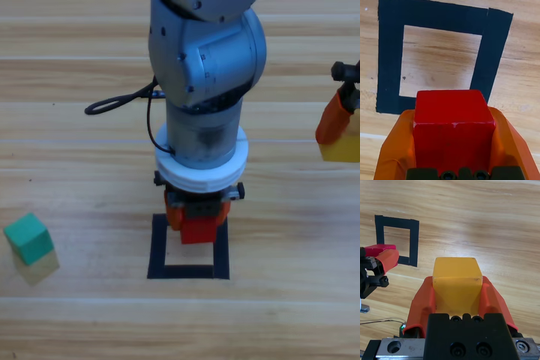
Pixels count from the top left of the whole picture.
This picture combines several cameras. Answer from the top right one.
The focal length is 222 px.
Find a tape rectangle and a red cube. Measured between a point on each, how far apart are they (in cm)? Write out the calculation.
Tape rectangle: pixel (389, 51), depth ≈ 18.3 cm
Red cube: pixel (453, 121), depth ≈ 10.8 cm
Offset across the image ≈ 7.0 cm
Depth offset = 18.3 − 10.8 = 7.5 cm
Straight-line distance = √(offset across the image² + depth offset²) = √(7.0² + 7.5²) = 10.3 cm
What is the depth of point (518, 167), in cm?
7.6
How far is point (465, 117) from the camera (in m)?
0.11
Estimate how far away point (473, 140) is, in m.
0.11
